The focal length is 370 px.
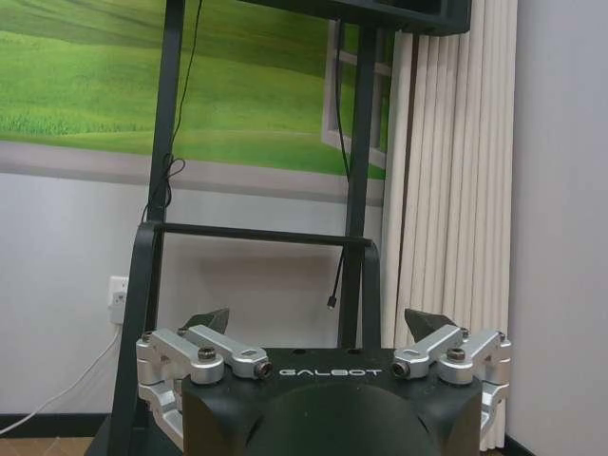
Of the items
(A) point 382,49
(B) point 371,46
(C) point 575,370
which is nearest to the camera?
(C) point 575,370

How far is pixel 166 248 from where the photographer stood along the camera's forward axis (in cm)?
104.1

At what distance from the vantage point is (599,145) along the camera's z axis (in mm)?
859

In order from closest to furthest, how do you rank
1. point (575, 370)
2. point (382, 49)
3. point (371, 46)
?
point (575, 370) < point (371, 46) < point (382, 49)

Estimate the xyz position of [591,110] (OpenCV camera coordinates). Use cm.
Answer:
(70.0, -28.8, 88.3)

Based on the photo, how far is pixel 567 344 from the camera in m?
0.903

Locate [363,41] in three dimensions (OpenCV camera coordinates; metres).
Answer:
(0.179, -0.528, 1.030)

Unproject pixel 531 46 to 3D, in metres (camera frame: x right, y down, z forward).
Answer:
(0.673, -0.536, 1.068)

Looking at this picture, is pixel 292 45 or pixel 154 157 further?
pixel 292 45

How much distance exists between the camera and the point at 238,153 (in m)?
1.076

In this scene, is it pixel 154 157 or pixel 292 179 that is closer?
pixel 154 157

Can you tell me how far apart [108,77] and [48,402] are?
891 millimetres

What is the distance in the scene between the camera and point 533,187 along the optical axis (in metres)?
1.030

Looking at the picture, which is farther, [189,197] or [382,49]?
[382,49]

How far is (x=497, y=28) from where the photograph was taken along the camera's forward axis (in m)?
1.066

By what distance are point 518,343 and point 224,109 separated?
3.477ft

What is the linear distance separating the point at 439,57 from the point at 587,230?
1.931ft

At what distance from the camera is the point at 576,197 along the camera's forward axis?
2.972 feet

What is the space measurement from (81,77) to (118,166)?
26.0cm

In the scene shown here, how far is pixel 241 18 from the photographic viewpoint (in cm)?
107.8

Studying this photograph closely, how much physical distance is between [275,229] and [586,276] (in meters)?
0.789

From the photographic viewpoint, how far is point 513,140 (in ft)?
3.620

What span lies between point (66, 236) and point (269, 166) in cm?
58.5
